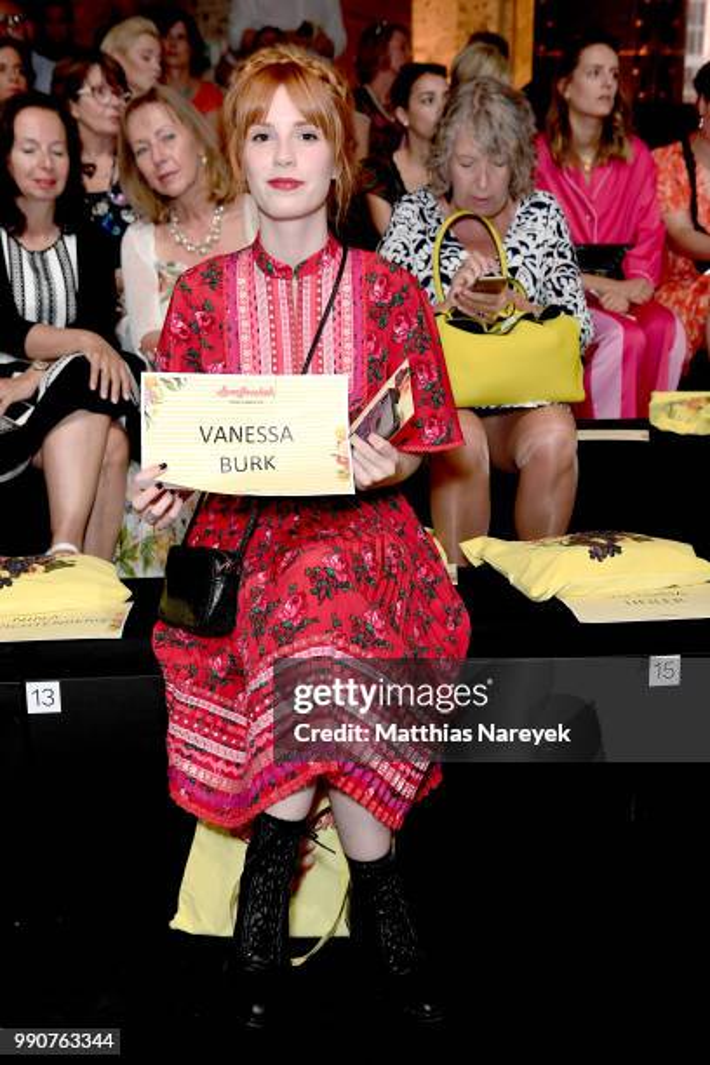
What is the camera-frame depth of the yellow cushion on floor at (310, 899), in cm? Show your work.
Edge pixels: (169, 923), (348, 923)
Real size across the view ≈ 31.3 cm
Size in the image = 348 - 169 = 179 px
Focal length ≈ 1250 px
Depth = focal length * real size / size in the image = 1250 * 31.3 / 179 = 218.6 cm
